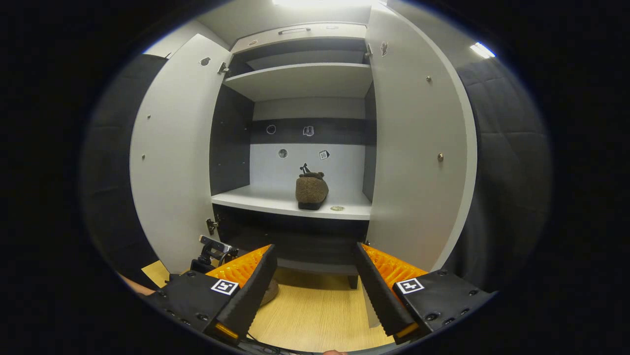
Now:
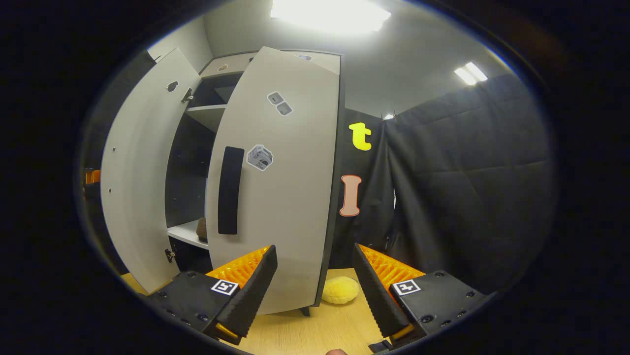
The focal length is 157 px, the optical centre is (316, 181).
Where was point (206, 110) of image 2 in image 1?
[245, 77]
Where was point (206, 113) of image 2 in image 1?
[245, 79]
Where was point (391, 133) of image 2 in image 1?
hidden
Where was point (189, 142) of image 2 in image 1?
[230, 110]
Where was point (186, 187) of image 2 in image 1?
[231, 153]
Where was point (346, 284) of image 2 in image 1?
hidden
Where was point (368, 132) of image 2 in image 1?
hidden
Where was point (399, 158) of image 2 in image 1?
hidden
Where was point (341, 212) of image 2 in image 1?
hidden
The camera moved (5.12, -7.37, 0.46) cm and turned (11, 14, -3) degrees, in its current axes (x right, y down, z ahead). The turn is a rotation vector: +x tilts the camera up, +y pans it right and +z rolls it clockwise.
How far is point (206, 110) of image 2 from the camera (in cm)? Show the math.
Match in image 1: (245, 77)
Lens distortion: too large to triangulate
Depth: about 37.1 cm
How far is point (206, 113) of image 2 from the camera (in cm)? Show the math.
Match in image 1: (245, 79)
Lens distortion: too large to triangulate
Depth: about 38.8 cm
